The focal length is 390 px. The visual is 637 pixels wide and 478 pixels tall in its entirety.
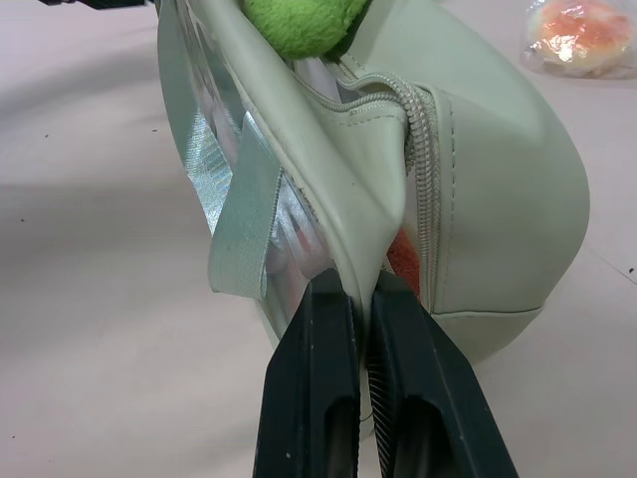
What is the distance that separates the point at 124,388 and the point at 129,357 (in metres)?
0.017

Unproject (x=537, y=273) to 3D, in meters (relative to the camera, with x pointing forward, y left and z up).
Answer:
(0.110, -0.064, -0.009)

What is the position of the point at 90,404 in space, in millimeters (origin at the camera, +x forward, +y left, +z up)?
(196, 113, -84)

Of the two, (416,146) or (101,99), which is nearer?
(416,146)

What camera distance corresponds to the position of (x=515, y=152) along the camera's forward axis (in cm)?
9.3

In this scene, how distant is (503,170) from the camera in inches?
3.66

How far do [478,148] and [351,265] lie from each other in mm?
41

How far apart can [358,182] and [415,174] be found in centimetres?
1.3

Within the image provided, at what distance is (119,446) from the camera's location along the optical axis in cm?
18.5

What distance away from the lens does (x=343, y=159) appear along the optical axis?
9.3cm

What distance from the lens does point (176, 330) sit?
0.219 metres

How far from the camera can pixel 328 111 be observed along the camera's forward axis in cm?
10.3

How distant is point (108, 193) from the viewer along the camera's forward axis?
0.930 ft

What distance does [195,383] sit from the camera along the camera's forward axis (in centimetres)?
20.2

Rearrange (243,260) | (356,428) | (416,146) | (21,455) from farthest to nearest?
(21,455), (243,260), (416,146), (356,428)

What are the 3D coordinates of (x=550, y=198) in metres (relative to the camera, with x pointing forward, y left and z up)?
(0.099, -0.061, 0.010)

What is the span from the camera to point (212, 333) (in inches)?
8.58

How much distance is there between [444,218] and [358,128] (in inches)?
1.18

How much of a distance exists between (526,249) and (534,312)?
30 millimetres

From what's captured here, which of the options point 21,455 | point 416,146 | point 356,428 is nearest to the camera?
point 356,428

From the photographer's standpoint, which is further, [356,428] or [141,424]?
[141,424]

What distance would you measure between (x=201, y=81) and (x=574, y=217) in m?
0.147
